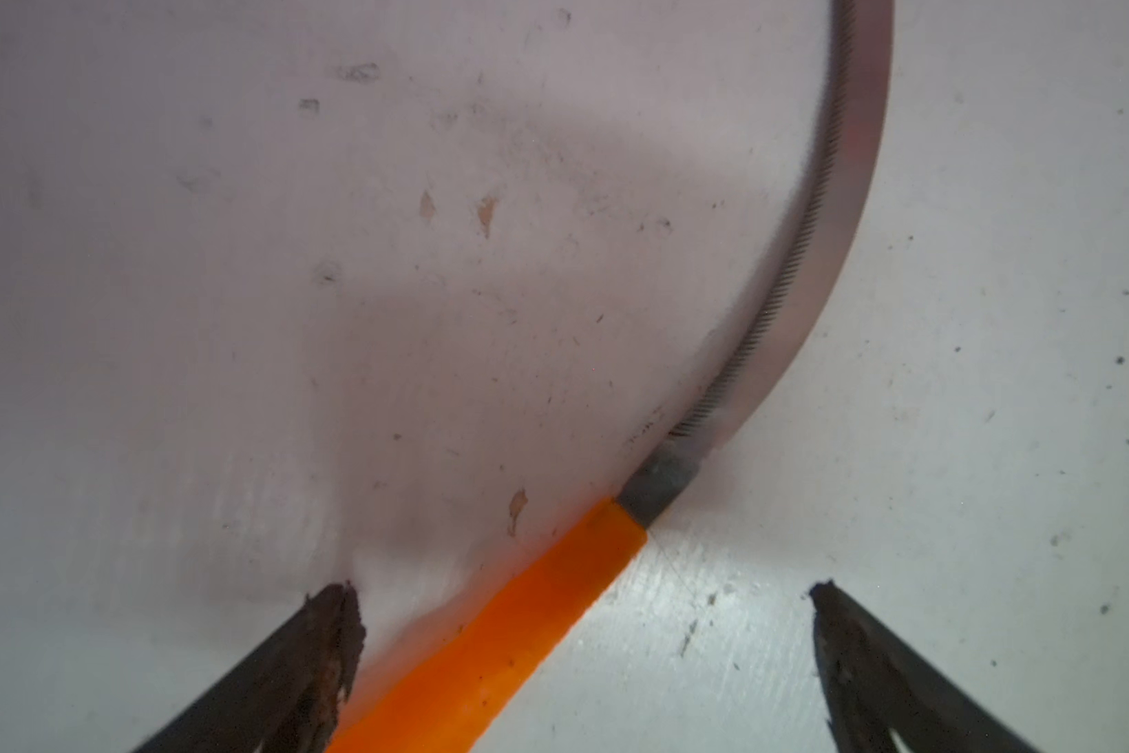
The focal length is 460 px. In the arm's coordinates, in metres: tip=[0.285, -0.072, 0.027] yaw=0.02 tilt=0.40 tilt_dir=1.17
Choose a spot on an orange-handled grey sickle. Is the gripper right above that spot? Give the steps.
Orange-handled grey sickle: at (418, 731)
Spot straight below the gripper: (567, 587)
Gap right in the picture ≈ -0.034 m
Gap up in the picture ≈ -0.026 m
Picture right, in the arm's axes = (cos(yaw), sin(yaw)) = (cos(0.02), sin(0.02)) = (1.000, 0.020)
Picture up, in the arm's axes = (-sin(yaw), cos(yaw)) = (-0.020, 1.000)
Move = gap right · picture right + gap up · picture up = -0.034 · (1.000, 0.020) + (-0.026) · (-0.020, 1.000) = (-0.033, -0.027) m
New position = tip + move = (0.285, -0.072) + (-0.033, -0.027) = (0.252, -0.099) m
Distance to move = √((-0.033)² + (-0.027)²) = 0.043 m
Lined up (within 0.02 m)? 0.043 ≥ 0.02, so no
